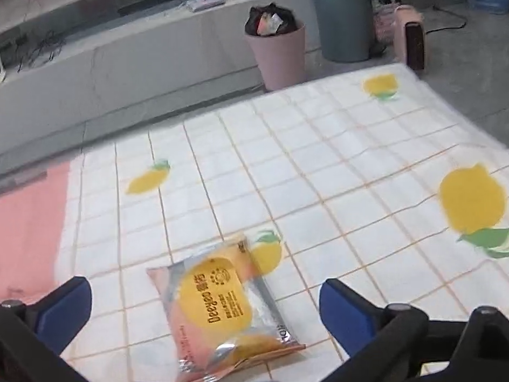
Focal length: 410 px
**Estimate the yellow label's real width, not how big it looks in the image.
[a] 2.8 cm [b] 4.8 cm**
b

